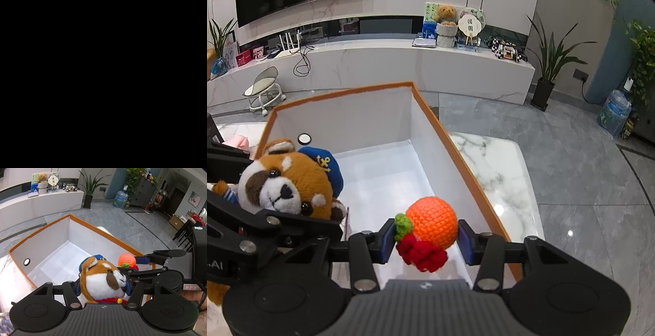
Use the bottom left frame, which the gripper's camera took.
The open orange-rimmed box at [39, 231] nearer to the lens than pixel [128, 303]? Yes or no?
No
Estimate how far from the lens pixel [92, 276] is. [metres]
Looks like 0.105 metres.
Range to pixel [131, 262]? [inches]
Roughly 7.8 inches.
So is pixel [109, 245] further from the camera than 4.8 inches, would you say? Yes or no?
Yes
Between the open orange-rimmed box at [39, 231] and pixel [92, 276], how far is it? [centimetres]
That's roughly 17.6 centimetres.
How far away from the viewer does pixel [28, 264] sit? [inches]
Around 7.6 inches.
